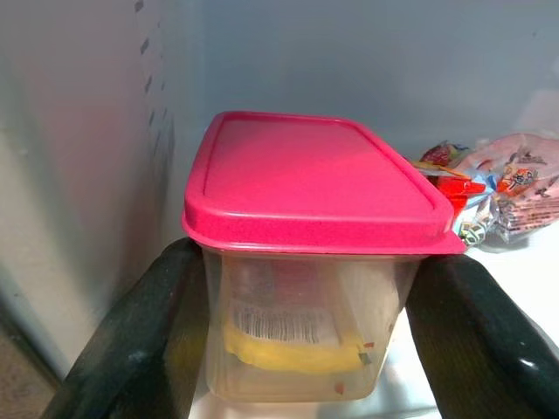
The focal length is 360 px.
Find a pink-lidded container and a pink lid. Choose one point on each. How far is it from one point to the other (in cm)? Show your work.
Pink-lidded container: at (315, 224), depth ≈ 7.6 cm
Pink lid: at (286, 183), depth ≈ 9.2 cm
Gap in the image plane ≈ 1.2 cm
Depth gap = 9.2 - 7.6 = 1.6 cm
Distance = √(gap in the image plane² + depth gap²) = √(1.2² + 1.6²) = 2.0 cm
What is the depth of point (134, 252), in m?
0.088
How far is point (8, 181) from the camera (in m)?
0.053
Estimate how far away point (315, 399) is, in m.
0.112
